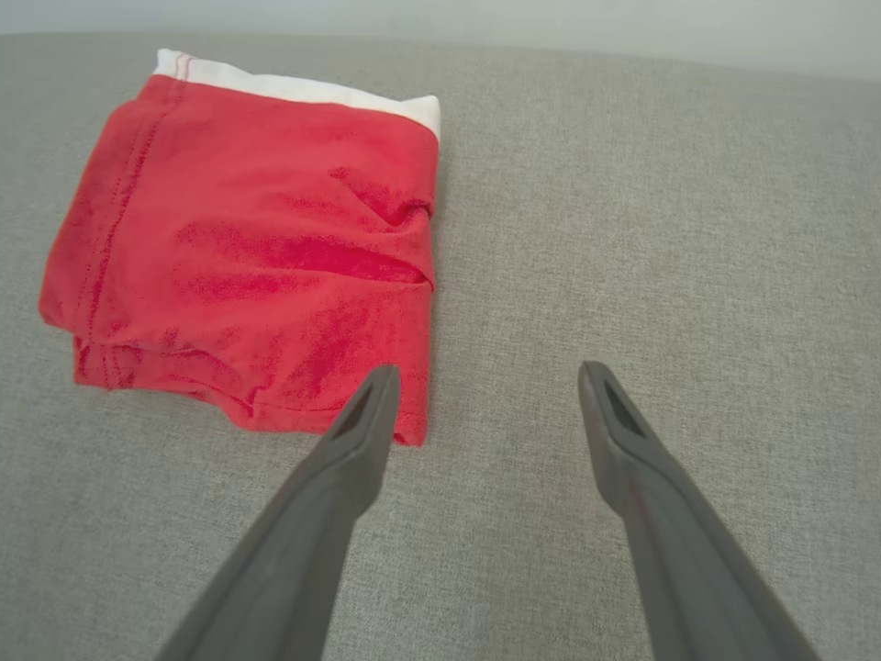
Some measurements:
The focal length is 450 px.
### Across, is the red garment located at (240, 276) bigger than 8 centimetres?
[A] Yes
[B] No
A

